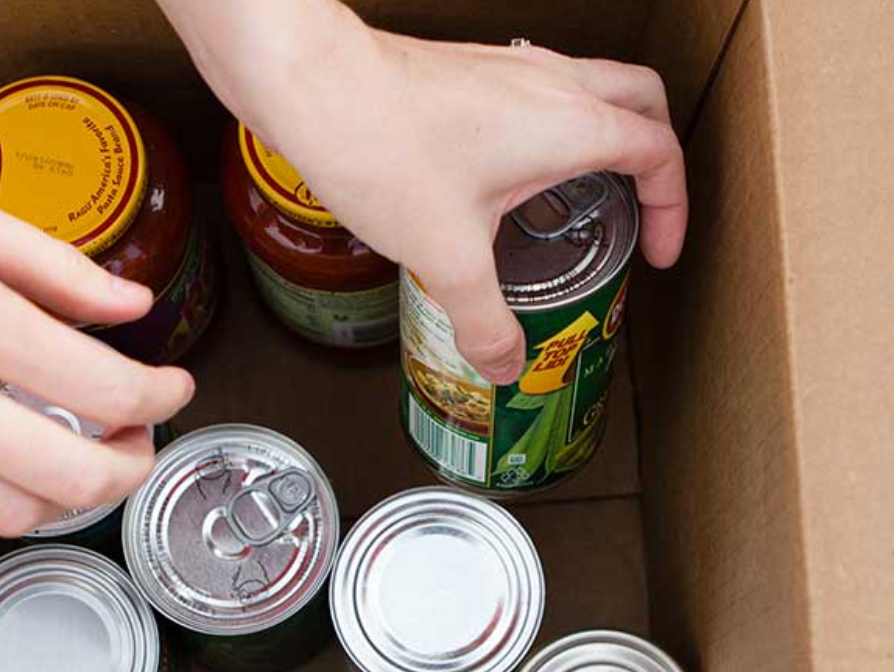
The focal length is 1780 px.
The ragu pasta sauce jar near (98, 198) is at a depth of 62.2cm.
